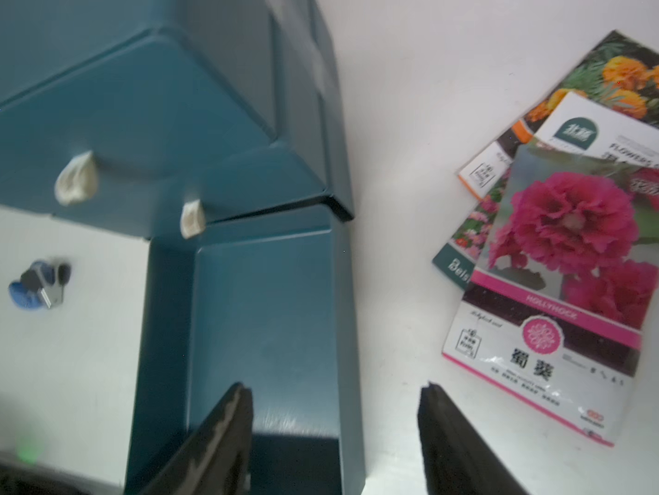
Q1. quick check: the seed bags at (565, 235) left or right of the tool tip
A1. Right

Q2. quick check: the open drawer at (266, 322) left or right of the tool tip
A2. Left

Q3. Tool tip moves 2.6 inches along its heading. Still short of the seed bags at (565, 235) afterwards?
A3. Yep

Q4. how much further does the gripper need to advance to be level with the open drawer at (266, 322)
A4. 16.9 centimetres

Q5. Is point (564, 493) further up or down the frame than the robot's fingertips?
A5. Down

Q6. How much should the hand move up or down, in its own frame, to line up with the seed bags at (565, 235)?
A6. 2.3 centimetres down

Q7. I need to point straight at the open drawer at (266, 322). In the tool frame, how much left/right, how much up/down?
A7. 6.0 centimetres to the left; 12.9 centimetres down

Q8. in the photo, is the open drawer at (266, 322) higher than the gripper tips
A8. Yep

